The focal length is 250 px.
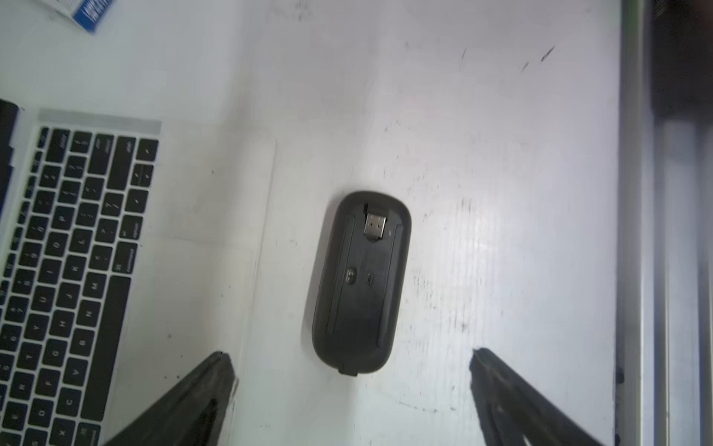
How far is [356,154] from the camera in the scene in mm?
196

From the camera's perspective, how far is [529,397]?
0.225 feet

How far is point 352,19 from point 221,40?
11.2 cm

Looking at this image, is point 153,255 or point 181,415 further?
point 153,255

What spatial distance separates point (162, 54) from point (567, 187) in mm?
341

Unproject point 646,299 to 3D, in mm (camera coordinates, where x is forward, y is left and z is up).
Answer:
(176, -207, -52)

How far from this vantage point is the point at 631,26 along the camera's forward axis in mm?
200

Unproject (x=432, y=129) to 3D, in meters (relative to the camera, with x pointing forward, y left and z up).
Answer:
(0.196, -0.063, 0.066)

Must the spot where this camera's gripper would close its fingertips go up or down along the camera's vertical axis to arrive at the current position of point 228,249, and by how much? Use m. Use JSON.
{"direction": "up", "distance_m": 0.030}

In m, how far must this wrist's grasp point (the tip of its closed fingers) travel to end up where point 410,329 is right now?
0.10

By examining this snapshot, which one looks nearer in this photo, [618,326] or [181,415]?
[181,415]

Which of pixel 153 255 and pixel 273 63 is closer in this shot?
pixel 153 255

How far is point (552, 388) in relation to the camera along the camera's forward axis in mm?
172

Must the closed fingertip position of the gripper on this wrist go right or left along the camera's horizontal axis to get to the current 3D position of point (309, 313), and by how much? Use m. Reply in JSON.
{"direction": "left", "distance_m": 0.032}

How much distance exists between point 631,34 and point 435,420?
315mm

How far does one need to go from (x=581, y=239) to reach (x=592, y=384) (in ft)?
0.31

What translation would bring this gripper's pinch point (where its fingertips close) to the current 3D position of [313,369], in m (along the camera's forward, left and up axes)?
(0.084, 0.028, -0.050)

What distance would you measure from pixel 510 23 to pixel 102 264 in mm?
362

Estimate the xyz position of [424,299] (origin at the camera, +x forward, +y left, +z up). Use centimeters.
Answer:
(18.2, -5.2, -5.4)

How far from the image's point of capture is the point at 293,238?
190 millimetres

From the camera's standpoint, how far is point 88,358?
0.18m

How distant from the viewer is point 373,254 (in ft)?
0.53

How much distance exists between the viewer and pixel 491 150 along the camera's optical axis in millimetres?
192

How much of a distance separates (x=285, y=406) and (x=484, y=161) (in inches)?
8.76

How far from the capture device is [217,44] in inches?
8.27
